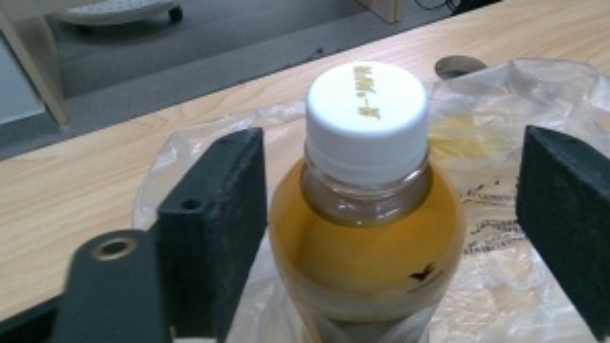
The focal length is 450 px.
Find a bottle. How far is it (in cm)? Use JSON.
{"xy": [366, 222], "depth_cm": 11.2}
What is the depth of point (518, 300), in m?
0.239
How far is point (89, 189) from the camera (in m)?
0.306
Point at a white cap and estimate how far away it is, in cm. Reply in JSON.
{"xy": [366, 140], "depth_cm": 9.8}
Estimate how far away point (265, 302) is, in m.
0.157
